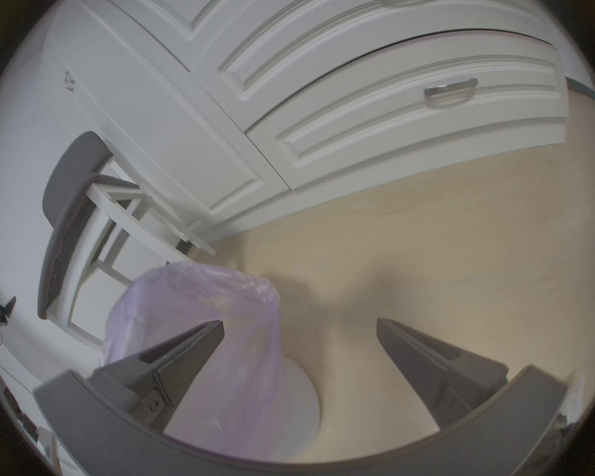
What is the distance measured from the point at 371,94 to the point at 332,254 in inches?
12.09

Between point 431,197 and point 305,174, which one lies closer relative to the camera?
point 431,197

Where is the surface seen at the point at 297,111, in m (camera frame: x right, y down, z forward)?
(0.000, -0.240, 0.272)

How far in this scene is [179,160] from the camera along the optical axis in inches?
16.17

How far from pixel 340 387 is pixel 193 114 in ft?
1.933

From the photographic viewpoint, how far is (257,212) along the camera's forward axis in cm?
55.2

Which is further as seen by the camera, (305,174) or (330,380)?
(305,174)

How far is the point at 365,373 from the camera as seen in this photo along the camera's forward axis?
0.173 m

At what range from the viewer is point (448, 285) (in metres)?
0.174

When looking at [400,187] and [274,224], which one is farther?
[274,224]

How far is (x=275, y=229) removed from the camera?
0.522 metres

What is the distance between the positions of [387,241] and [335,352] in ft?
0.668

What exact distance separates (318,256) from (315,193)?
0.180m

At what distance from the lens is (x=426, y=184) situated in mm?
288

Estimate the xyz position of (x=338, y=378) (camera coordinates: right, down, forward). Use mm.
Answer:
(58, 196, 186)

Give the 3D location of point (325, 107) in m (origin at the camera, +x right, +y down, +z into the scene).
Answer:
(0.051, -0.239, 0.257)

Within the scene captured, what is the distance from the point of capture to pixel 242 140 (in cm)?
34.0

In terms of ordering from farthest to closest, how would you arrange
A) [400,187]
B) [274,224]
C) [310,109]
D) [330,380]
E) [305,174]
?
1. [274,224]
2. [305,174]
3. [400,187]
4. [310,109]
5. [330,380]

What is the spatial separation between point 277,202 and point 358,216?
0.244 m

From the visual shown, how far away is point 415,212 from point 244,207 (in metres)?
0.473

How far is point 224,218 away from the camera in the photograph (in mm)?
601

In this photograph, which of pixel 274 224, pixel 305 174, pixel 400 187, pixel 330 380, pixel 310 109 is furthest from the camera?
pixel 274 224

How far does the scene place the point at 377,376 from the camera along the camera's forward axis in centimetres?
16.2
